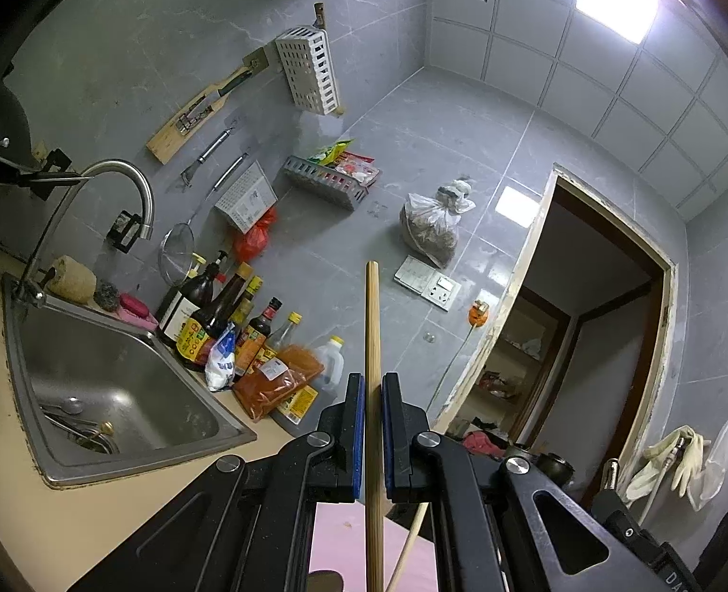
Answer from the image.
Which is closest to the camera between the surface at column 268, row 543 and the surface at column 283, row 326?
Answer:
surface at column 268, row 543
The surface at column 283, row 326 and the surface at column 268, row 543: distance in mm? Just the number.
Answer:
730
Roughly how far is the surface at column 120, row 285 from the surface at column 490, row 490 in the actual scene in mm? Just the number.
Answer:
729
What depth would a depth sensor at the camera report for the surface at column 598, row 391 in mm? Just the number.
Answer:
1111
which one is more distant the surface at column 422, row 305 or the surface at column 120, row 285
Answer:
surface at column 422, row 305
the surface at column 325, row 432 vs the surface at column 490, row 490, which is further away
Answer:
surface at column 325, row 432
